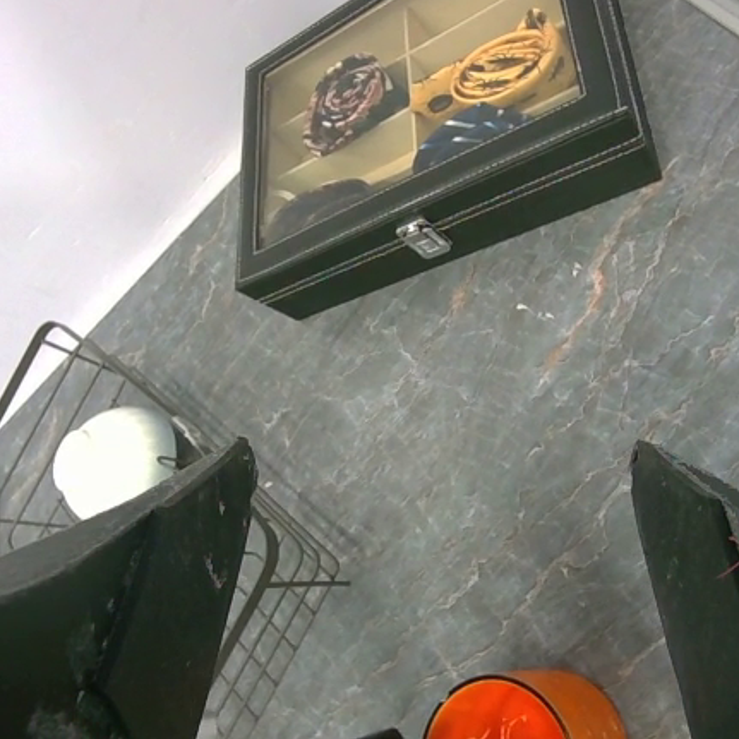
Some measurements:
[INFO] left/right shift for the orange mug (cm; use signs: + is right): 4.8
